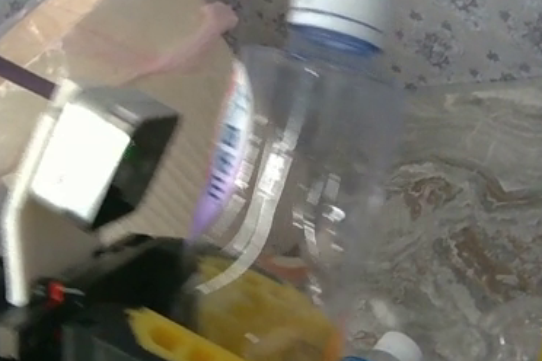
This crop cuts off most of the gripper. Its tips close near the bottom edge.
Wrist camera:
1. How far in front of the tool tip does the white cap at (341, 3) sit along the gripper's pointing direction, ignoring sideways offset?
Around 4.3 in.
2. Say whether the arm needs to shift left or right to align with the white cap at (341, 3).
Right.
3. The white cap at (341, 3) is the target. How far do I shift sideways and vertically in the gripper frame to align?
Right 1.1 in; up 1.3 in.
